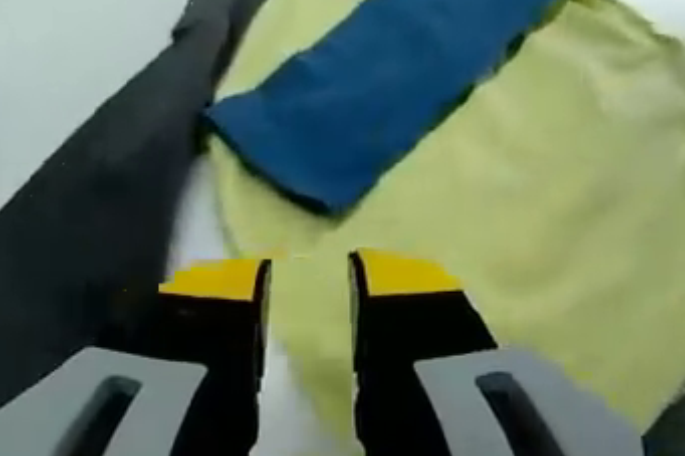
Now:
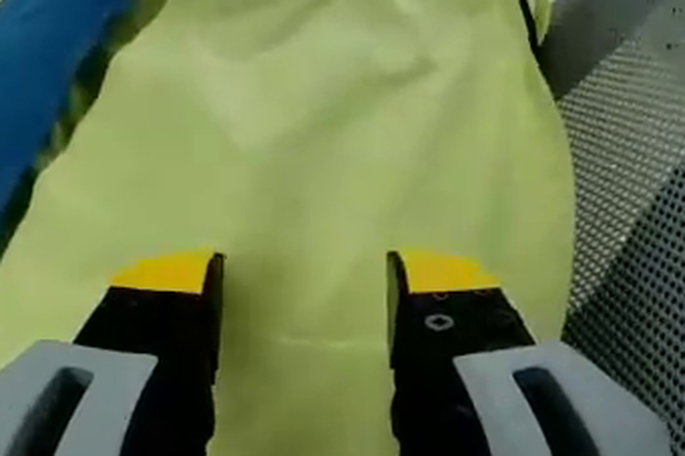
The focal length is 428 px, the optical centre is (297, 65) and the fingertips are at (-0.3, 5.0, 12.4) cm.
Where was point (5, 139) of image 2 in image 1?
[454, 55]
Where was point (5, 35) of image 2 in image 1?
out of view
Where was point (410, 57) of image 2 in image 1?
out of view
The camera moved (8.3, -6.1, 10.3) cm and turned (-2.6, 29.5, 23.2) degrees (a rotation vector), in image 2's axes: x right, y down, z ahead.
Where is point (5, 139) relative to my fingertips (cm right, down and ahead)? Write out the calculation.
In image 1: (454, 55)
Lens distortion: too large to triangulate
Depth ~ 16.0 cm
Right of the camera ~ -13.4 cm
Down from the camera ~ 3.4 cm
From the fingertips = (right, down, depth) - fingertips = (-13.4, 3.4, 16.0) - (-0.3, 5.0, 12.4) = (-13.1, -1.6, 3.6) cm
Between the fingers? no
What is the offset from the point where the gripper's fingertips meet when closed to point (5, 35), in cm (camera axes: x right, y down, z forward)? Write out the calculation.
In image 1: out of view, so can't triangulate
Depth ~ 21.2 cm
Right of the camera ~ -17.5 cm
Down from the camera ~ -1.8 cm
From the fingertips = (right, down, depth) - fingertips = (-17.5, -1.8, 21.2) - (-0.3, 5.0, 12.4) = (-17.2, -6.8, 8.8) cm
Between the fingers? no
